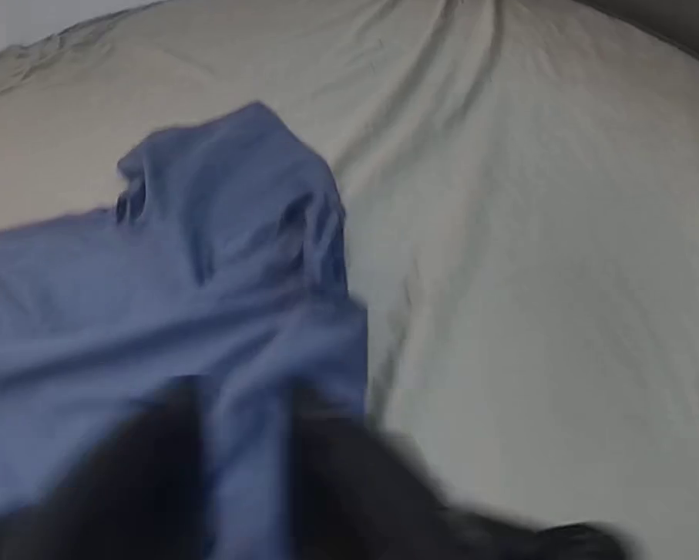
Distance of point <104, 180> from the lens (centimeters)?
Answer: 39.2 cm
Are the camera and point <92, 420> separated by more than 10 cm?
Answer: Yes
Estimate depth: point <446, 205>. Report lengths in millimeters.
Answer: 335 mm
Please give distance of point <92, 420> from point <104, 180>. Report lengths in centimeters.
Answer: 26.9 cm
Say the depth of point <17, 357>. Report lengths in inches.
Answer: 10.1 in
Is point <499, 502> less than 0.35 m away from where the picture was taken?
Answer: Yes
